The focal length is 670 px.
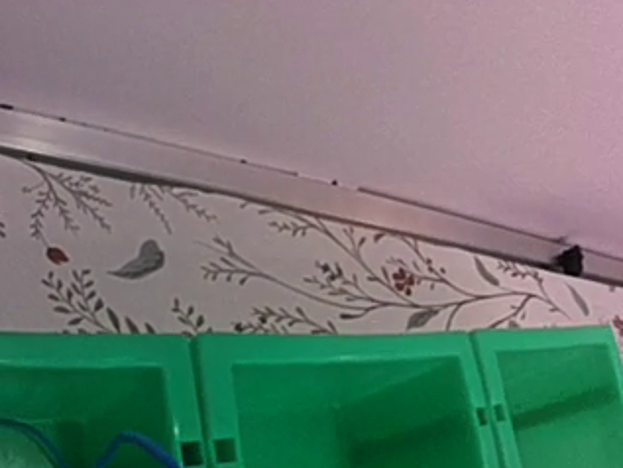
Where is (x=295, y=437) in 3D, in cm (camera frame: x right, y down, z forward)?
(-0.5, 8.8, 28.3)

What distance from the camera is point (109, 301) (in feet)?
0.864

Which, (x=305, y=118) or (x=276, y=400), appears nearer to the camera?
(x=276, y=400)

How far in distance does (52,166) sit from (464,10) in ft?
0.656

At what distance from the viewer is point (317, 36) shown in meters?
0.283

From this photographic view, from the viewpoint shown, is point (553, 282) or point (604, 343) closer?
point (604, 343)

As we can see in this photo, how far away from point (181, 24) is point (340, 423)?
0.617 feet

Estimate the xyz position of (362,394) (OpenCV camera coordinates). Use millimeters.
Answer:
(23, 68, 281)

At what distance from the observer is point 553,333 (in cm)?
29.4

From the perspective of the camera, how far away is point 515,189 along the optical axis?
1.427 ft

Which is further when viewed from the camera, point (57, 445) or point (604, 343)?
point (604, 343)

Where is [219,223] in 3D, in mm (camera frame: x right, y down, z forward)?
(-43, -5, 313)

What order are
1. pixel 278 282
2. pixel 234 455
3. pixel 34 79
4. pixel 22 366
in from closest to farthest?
pixel 22 366 < pixel 234 455 < pixel 34 79 < pixel 278 282

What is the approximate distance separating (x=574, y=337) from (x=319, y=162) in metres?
0.168

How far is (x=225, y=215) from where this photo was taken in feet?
1.040

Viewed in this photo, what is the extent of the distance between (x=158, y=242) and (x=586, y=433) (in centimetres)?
23.9

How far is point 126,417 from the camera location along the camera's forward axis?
0.196 meters

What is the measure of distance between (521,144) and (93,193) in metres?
0.247

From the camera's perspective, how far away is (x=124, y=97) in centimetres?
30.2

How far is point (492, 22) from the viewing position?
0.288 m

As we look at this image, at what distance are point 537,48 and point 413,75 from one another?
2.50 inches

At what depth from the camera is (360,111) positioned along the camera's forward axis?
0.336 m

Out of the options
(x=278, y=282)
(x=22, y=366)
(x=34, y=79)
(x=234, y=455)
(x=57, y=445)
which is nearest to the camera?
(x=22, y=366)
